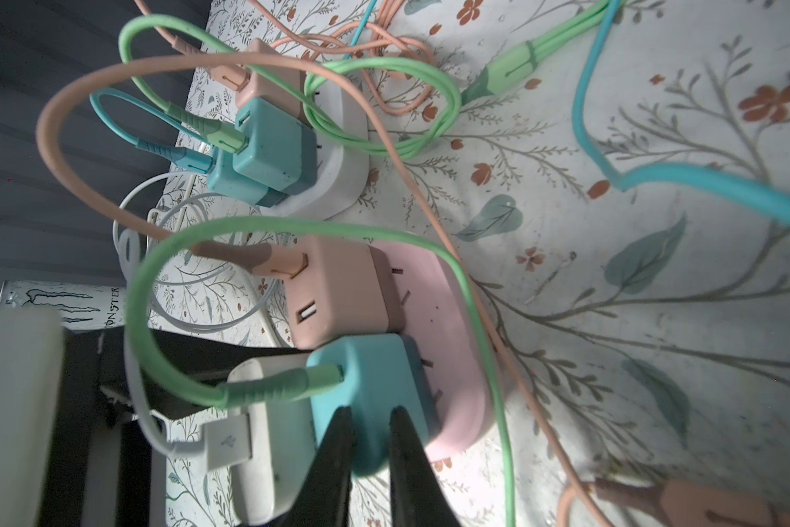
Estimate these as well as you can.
Which way does the pink socket strip near (x=452, y=343) slide in the picture if it's pulled away from the white plug near (x=265, y=455), right or left? Answer in JSON.
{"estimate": "right"}
To get the white plug near (x=265, y=455) sliding toward the pink socket strip near (x=452, y=343), which side of it do I hit, right or left, camera view? Answer in JSON.
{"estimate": "left"}
